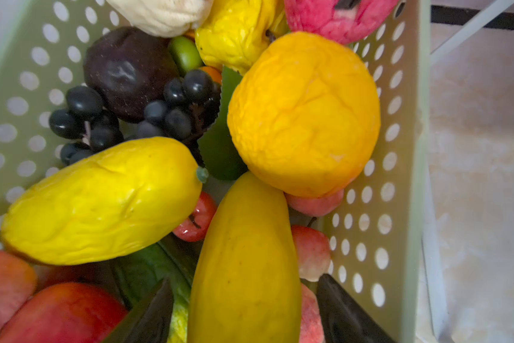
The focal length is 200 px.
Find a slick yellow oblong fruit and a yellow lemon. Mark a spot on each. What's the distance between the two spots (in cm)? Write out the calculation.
Slick yellow oblong fruit: pixel (103, 208), depth ≈ 7.8 cm
Yellow lemon: pixel (231, 39), depth ≈ 13.1 cm
Gap across the image ≈ 10.4 cm
Depth gap = 13.1 - 7.8 = 5.3 cm
Distance = √(gap across the image² + depth gap²) = √(10.4² + 5.3²) = 11.7 cm
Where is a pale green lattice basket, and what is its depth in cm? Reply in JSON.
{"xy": [11, 144], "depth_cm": 11.0}
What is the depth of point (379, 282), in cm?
9.3
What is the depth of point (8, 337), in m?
0.08
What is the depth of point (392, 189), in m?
0.10
